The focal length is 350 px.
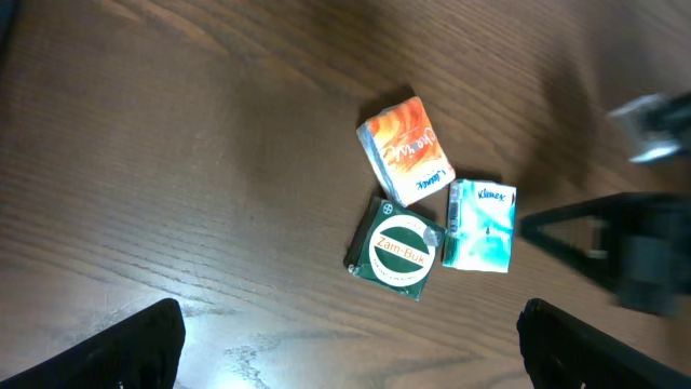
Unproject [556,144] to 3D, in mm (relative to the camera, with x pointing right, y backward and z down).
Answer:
(205, -343, -50)

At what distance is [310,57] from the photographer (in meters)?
0.28

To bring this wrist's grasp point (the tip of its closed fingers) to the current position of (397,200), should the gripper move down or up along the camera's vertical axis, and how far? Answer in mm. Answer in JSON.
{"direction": "up", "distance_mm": 30}

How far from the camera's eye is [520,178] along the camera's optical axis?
1.090 feet

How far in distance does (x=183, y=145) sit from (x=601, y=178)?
1.304ft

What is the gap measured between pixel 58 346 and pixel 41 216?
8.8 centimetres

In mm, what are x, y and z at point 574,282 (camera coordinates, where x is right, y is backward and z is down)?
(229, -352, 88)

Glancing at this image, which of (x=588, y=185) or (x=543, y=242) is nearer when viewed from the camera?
(x=543, y=242)

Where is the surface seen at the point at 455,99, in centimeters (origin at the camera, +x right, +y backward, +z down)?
(9.5, -31.2, -8.5)

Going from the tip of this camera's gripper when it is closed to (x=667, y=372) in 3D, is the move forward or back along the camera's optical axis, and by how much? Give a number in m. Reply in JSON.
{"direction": "back", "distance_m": 0.037}

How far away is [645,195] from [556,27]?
201 mm

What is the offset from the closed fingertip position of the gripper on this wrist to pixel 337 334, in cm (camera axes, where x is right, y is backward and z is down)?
(-0.8, -19.1, 8.0)

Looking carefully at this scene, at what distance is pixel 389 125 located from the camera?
0.26 metres

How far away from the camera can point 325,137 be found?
0.923 feet

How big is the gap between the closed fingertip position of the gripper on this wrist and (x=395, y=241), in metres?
0.18

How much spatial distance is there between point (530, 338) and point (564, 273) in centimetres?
31.1

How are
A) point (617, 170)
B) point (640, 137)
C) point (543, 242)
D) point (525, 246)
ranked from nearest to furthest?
point (640, 137)
point (543, 242)
point (525, 246)
point (617, 170)

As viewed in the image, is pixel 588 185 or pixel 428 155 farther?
pixel 588 185

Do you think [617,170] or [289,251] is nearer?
[289,251]

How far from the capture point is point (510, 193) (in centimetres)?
29.4

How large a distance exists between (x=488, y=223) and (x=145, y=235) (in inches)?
10.38

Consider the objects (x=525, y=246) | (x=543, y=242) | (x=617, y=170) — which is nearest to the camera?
(x=543, y=242)

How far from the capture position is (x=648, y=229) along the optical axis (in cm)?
21.0

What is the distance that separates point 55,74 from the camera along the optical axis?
232 mm

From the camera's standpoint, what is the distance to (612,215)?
23.0 cm

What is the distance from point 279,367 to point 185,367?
0.225ft

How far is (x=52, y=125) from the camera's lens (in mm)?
231
